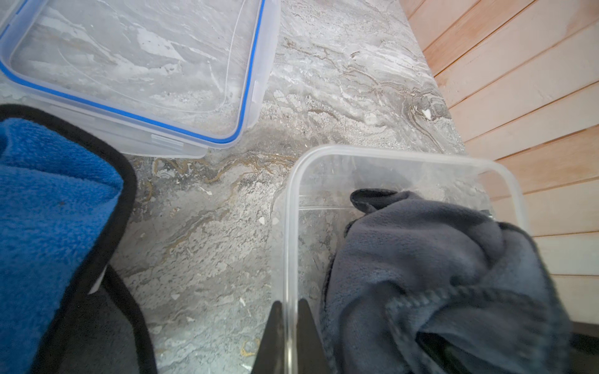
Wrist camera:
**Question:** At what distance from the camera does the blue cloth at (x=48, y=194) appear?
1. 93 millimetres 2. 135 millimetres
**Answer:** 1. 93 millimetres

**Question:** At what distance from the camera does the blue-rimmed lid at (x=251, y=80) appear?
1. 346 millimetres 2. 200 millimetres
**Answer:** 2. 200 millimetres

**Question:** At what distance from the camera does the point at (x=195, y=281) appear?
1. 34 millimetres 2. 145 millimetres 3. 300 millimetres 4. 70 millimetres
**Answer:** 2. 145 millimetres

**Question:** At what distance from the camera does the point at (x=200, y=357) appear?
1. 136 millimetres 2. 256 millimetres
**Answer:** 1. 136 millimetres

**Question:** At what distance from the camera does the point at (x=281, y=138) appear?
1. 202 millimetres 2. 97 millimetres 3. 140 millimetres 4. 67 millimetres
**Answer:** 1. 202 millimetres

